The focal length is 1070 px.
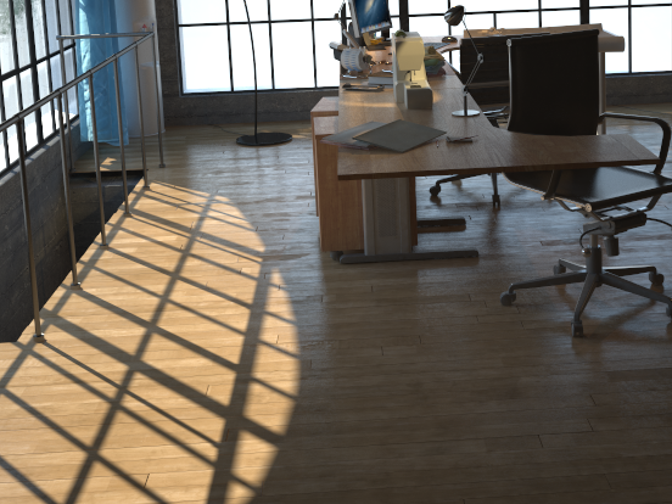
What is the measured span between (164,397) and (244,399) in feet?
0.85

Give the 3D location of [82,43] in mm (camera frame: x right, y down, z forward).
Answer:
(-1621, -1328, 6851)

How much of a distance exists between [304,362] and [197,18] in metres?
20.4

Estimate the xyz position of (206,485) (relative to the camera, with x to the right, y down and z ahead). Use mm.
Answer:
(-341, 611, 3031)

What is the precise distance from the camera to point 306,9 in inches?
860

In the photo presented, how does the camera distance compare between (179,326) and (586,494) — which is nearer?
(586,494)

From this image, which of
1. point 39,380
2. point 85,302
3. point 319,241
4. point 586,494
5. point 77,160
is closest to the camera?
point 586,494

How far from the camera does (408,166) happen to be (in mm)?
3225

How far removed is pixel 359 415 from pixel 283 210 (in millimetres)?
2385

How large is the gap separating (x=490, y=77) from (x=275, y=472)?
289 centimetres

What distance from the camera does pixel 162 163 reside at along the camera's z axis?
21.9 ft

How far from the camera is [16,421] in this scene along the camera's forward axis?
347cm

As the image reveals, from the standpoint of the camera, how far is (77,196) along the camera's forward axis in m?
6.67

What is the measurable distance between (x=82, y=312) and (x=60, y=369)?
55 centimetres

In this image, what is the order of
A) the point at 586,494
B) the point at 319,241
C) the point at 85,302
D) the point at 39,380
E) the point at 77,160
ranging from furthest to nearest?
1. the point at 77,160
2. the point at 319,241
3. the point at 85,302
4. the point at 39,380
5. the point at 586,494

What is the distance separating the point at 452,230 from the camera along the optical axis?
509cm

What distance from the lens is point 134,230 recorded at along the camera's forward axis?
539cm

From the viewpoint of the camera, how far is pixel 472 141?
3504mm

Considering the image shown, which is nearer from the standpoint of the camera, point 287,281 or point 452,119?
point 452,119

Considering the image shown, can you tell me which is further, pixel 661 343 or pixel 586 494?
pixel 661 343

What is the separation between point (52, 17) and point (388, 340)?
19.7 meters

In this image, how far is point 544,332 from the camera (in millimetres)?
3864

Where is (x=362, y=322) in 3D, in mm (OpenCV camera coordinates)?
(99, 254, 4069)
